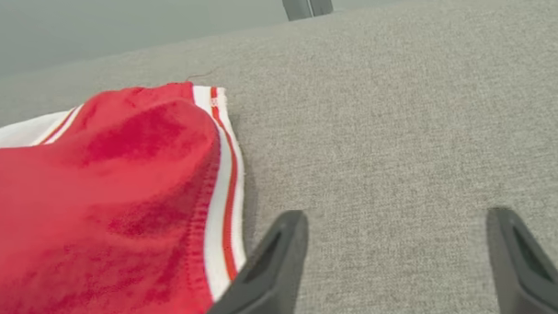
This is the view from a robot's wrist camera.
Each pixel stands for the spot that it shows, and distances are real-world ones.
If I drew a straight line from pixel column 335, row 111 to pixel column 500, row 49, how long would it be?
Answer:
About 10.7 cm.
If I drew a straight line from pixel column 51, row 56 to pixel column 209, row 104, how long would it be?
Answer:
About 62.7 cm.
If I drew a straight line from pixel column 66, row 25 to pixel column 523, row 158, how long would it be?
Answer:
About 72.2 cm.
What's the depth of pixel column 209, row 104 in this frame?
Answer:
About 24.2 cm.
Camera distance of pixel column 335, row 111?
Answer:
About 24.1 cm.
For this image, is pixel column 66, row 25 less than 100 cm away from the camera?
Answer:
Yes.
